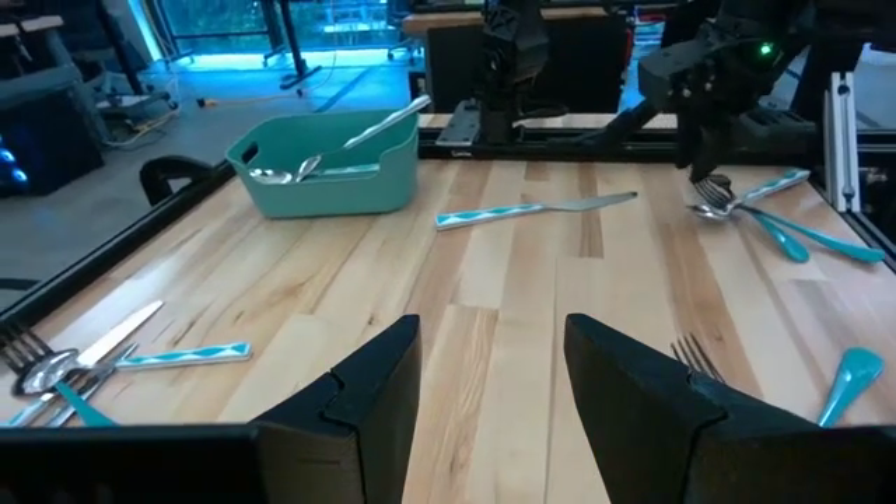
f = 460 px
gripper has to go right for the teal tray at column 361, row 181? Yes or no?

no

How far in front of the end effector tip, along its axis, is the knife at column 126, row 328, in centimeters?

Approximately 23.9 cm.

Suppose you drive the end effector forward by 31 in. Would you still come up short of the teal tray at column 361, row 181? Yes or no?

no

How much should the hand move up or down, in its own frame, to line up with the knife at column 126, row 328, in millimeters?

In the tool frame, the vertical correction needed to align with the knife at column 126, row 328 is 132 mm down.

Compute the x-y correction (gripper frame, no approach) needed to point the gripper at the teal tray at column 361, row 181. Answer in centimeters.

The alignment correction needed for the teal tray at column 361, row 181 in the tool frame is 10.7 cm to the left and 3.4 cm down.

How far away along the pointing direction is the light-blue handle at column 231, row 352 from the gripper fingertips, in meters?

That'd be 0.197 m.

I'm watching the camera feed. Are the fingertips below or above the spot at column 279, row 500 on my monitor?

The fingertips appear above the spot at column 279, row 500 in the shot.

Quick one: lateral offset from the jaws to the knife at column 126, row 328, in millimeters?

287 mm to the left.

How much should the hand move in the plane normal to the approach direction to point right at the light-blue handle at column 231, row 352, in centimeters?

Go 17.7 cm to the left and 12.8 cm down.

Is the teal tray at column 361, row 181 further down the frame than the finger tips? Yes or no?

No.

